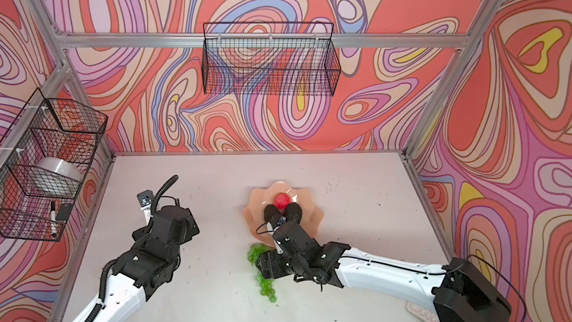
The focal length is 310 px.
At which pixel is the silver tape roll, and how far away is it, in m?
(57, 174), 0.708 m
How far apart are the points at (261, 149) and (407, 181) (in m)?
0.56
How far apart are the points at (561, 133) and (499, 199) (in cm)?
22.1
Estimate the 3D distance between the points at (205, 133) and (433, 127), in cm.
83.9
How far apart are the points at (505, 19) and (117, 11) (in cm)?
104.0
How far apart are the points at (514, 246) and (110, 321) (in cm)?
92.7
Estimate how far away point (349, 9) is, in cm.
89.0
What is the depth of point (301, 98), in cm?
110.8
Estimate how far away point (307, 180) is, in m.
1.16
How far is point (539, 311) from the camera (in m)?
0.73
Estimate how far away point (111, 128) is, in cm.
117.2
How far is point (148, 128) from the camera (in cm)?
118.3
